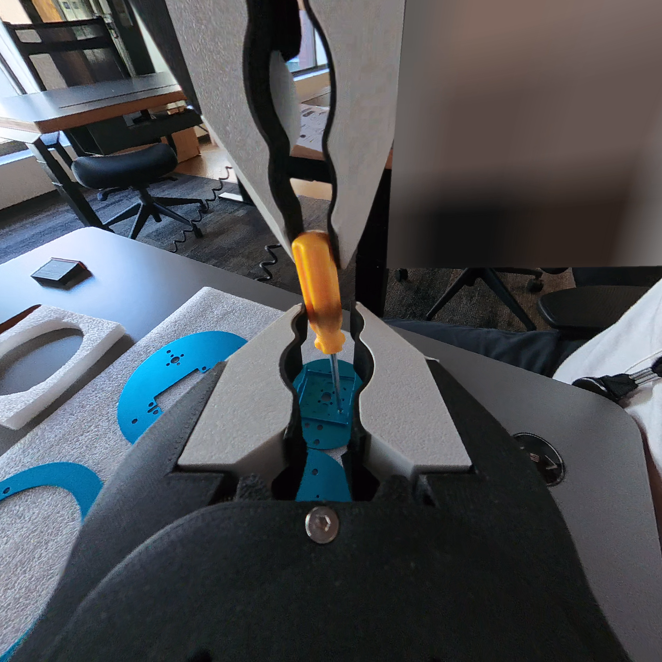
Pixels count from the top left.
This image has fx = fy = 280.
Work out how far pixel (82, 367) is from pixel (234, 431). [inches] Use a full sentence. Pixel (234, 431) lies at a distance from pixel (82, 367) of about 11.2 in.
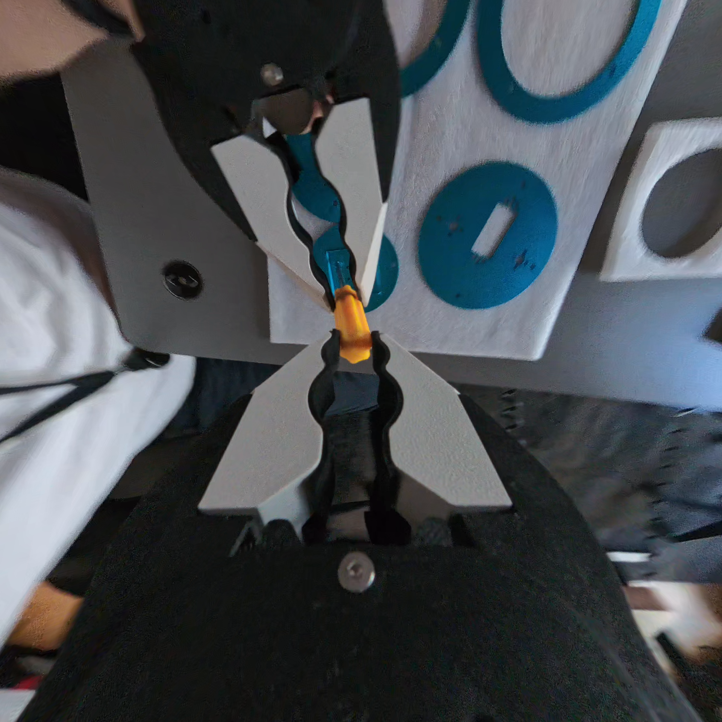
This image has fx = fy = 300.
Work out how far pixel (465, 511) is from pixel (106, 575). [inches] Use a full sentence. Pixel (106, 575) lies at a distance from pixel (465, 511) of about 2.7 in.
